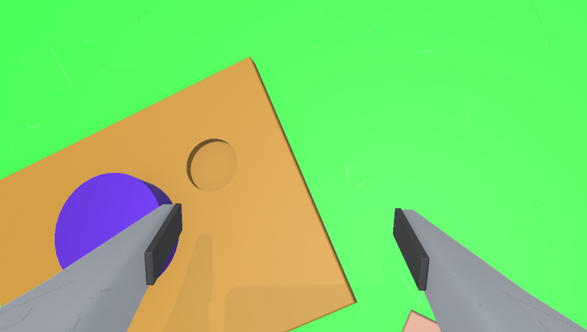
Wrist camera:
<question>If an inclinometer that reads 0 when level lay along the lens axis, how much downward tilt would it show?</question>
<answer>72°</answer>
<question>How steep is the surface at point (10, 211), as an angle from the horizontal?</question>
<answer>0°</answer>
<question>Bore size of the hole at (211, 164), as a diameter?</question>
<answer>2.4 cm</answer>
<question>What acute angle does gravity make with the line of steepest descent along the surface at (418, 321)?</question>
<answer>90°</answer>
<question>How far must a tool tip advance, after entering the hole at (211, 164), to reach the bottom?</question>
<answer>0.5 cm</answer>
